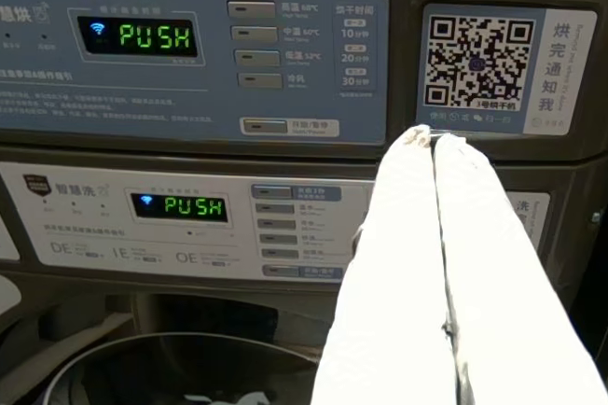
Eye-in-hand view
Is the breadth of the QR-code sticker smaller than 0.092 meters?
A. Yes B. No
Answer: A. Yes
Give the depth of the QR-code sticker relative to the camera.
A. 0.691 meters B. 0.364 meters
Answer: B. 0.364 meters
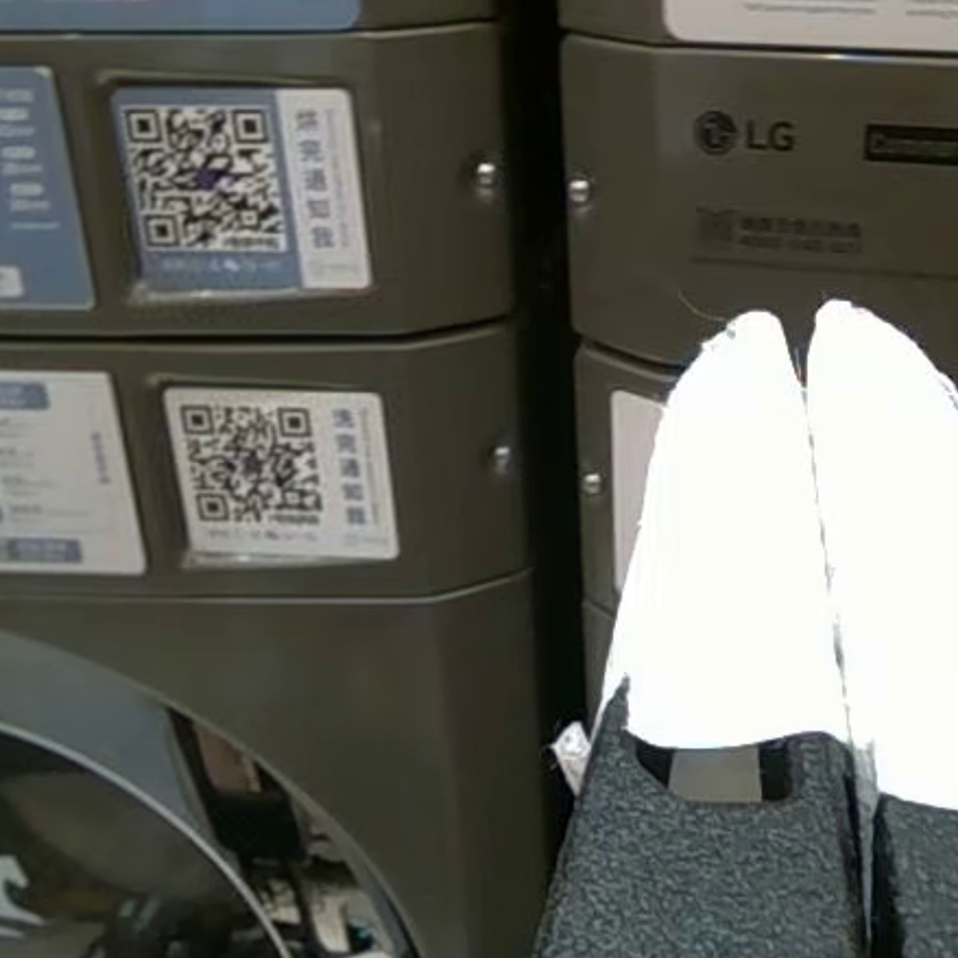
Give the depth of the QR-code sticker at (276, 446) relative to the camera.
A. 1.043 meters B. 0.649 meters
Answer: B. 0.649 meters
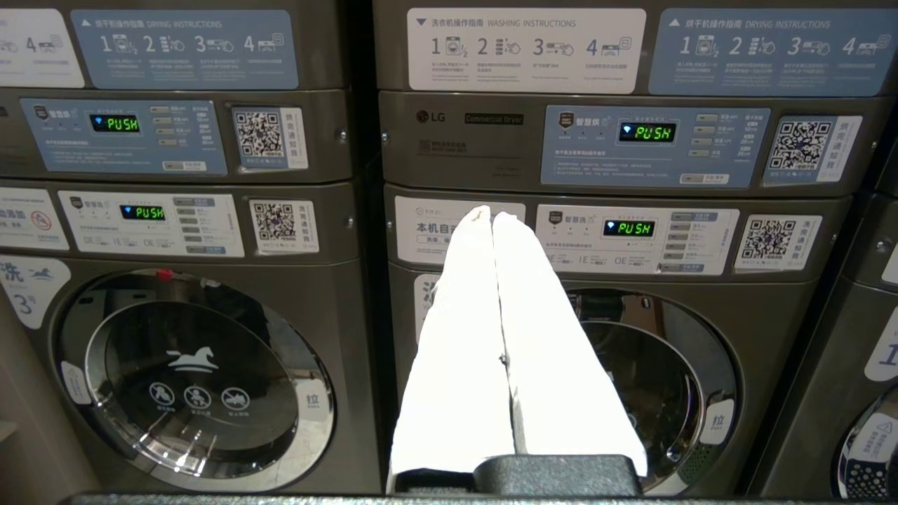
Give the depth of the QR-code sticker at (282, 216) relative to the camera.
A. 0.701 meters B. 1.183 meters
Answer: A. 0.701 meters
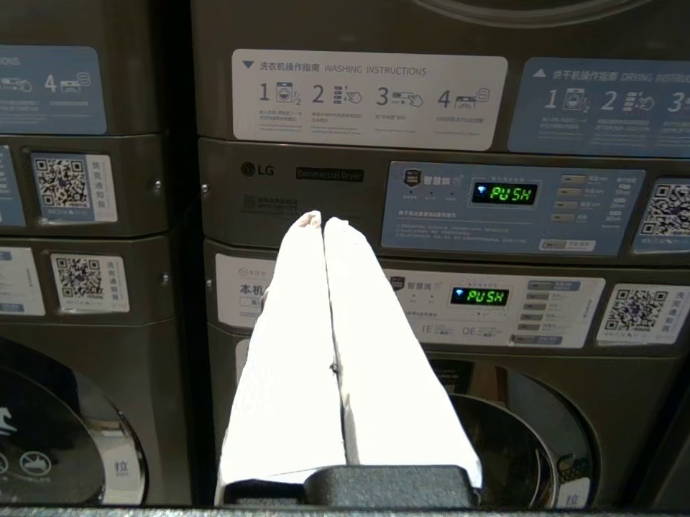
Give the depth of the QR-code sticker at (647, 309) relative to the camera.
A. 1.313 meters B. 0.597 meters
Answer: B. 0.597 meters
